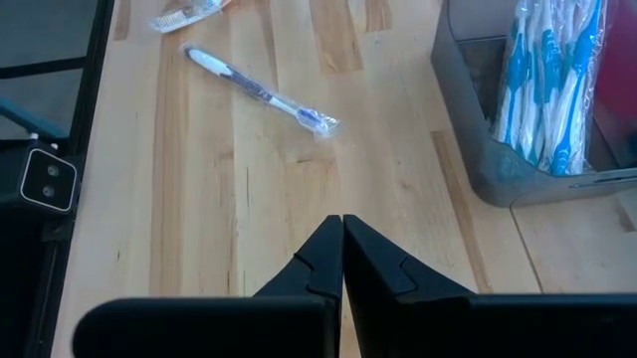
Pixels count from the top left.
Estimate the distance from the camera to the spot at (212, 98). 12.6 inches
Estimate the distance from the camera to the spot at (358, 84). 12.4 inches
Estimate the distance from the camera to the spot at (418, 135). 11.4 inches
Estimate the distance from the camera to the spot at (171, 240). 10.4 inches
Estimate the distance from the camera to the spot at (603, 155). 10.6 inches
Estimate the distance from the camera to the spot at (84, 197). 11.2 inches
